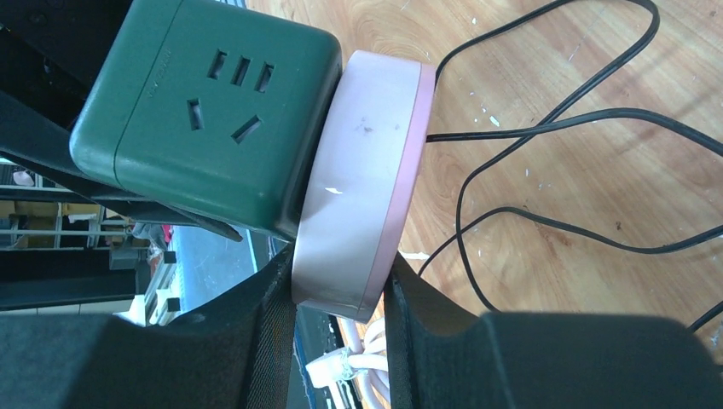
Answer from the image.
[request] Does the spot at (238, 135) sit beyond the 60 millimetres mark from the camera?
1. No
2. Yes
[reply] 2
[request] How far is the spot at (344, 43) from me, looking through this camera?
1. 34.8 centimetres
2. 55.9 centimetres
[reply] 1
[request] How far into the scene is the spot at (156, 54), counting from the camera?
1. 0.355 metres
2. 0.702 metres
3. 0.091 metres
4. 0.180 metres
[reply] 3
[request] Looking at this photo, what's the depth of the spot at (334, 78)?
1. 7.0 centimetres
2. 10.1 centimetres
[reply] 2
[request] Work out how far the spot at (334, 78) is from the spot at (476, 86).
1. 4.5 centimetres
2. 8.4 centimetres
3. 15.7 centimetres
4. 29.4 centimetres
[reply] 3
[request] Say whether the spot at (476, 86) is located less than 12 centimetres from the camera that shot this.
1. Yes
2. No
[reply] 2
